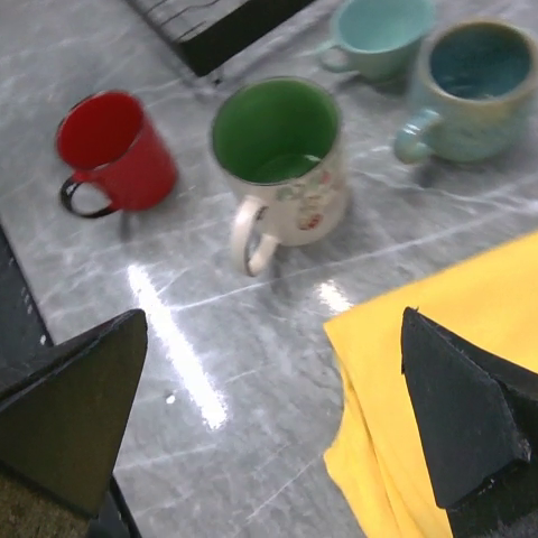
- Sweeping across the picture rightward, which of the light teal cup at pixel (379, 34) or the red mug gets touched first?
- the red mug
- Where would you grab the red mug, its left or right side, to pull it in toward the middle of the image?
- right
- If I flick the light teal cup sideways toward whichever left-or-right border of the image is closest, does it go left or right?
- right
